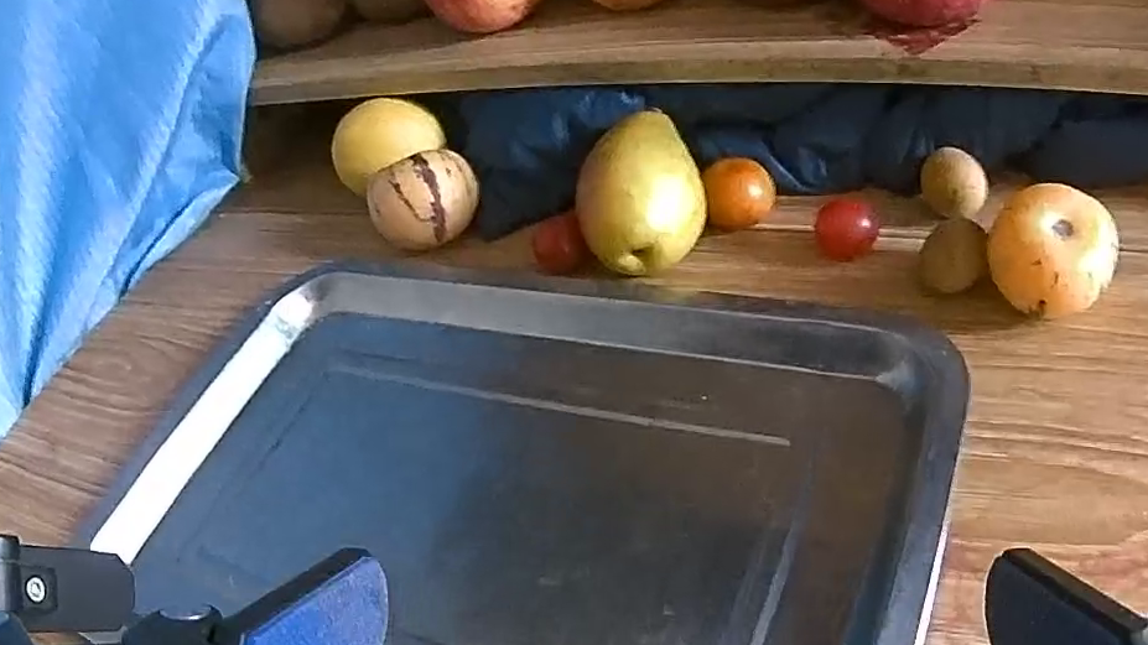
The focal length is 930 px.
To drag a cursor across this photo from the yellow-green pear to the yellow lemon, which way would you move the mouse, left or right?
left

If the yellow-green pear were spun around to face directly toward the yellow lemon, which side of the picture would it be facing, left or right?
left

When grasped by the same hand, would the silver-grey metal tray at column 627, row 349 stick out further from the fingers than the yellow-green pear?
yes

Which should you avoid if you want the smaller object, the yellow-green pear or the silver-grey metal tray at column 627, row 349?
the silver-grey metal tray

